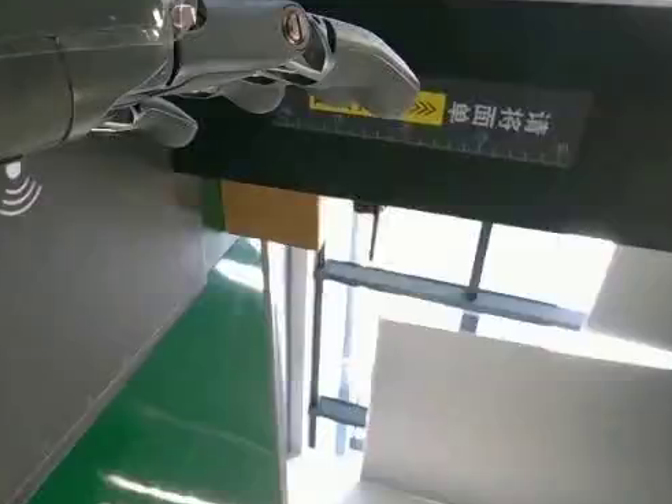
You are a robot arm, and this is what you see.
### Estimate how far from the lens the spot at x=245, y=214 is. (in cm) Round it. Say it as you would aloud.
Sixty-six centimetres

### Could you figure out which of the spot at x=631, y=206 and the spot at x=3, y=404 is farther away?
The spot at x=631, y=206

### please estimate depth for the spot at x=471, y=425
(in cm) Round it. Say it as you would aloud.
Two hundred eighty-four centimetres

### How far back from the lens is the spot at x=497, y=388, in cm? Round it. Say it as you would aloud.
Two hundred seventy-five centimetres

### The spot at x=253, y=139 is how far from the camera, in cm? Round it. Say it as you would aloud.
Forty-five centimetres

